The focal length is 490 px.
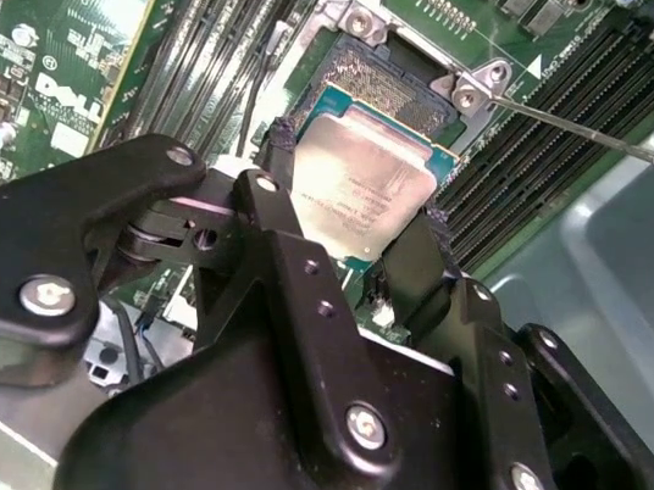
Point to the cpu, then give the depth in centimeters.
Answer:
[367, 213], 15.0 centimeters

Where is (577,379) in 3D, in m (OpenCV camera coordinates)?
(0.053, 0.029, 0.105)

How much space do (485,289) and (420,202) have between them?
35 millimetres

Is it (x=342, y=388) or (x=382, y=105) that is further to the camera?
(x=382, y=105)

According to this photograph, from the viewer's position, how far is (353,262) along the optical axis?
16.4cm

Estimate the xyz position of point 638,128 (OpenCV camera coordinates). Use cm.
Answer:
(11.4, -4.3, 17.8)

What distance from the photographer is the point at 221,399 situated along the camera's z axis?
64mm

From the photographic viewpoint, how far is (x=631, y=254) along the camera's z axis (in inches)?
6.76

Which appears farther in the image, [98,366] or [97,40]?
[98,366]

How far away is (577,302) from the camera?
17.8 centimetres

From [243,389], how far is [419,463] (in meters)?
0.028

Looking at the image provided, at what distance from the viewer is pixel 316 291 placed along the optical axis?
0.265 ft

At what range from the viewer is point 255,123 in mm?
183

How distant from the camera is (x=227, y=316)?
0.094 metres

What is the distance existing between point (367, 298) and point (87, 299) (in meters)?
0.162

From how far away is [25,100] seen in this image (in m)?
0.182

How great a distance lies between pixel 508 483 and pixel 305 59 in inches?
5.67

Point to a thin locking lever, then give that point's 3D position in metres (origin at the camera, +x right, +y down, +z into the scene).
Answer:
(582, 131), at (0.068, -0.030, 0.129)

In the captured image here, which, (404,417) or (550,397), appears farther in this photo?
(550,397)
